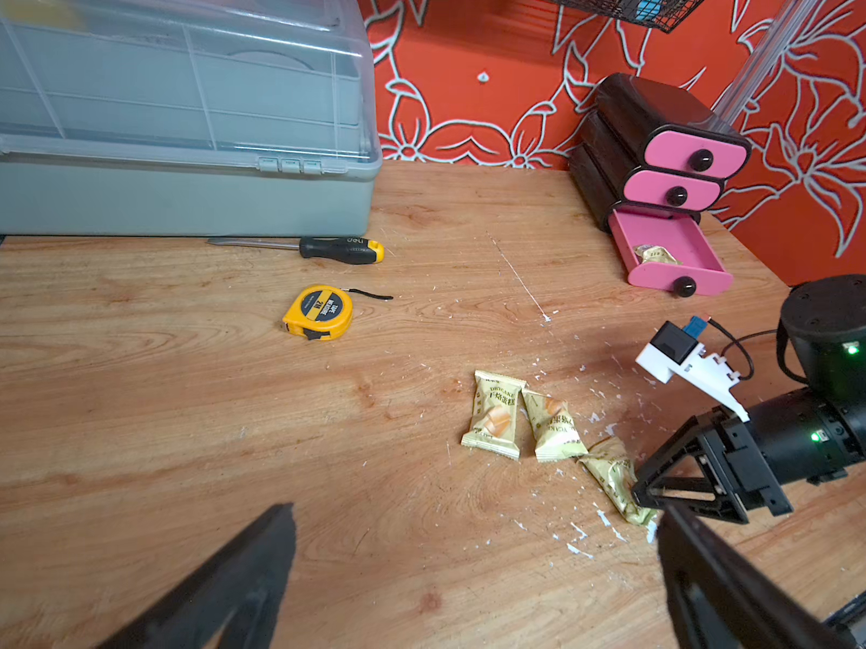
- Would the gripper, opening to 3 cm, be wide enough for the yellow tape measure?
[A] Yes [B] No
- [B]
- Is the drawer at 658,187 down or up from the yellow tape measure as it appears in the image?
[A] up [B] down
- [A]
- Is the yellow tape measure supposed to come closer to the camera or go farther from the camera to get to the drawer at 658,187?
[A] closer [B] farther
- [B]
- To reach the drawer at 658,187, which way would the yellow tape measure need to slide across the image, right or left?
[A] right [B] left
- [A]
